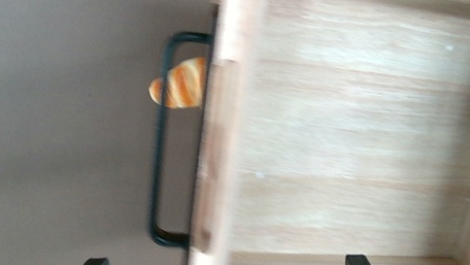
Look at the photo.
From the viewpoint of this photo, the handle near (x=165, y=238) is 0.313 m away.
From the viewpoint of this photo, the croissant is 0.511 m away.
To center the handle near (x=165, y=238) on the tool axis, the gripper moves 0.057 m to the left and 0.068 m down.
